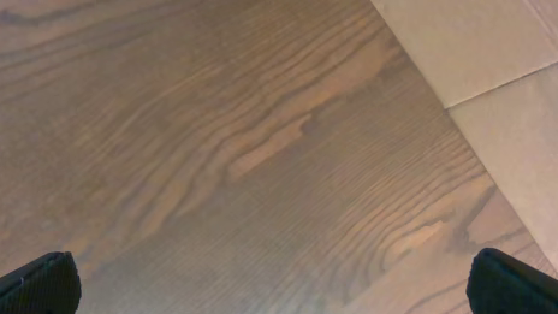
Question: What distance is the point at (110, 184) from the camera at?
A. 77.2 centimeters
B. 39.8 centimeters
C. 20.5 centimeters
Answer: B

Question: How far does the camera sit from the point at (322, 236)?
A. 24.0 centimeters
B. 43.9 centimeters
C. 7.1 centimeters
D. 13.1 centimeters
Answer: B

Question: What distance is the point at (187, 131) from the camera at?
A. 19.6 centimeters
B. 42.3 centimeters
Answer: B

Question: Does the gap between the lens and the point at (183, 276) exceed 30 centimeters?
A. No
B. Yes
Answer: B

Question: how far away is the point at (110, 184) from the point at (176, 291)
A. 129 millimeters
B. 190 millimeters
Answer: A

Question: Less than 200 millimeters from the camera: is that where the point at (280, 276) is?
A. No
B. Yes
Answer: A

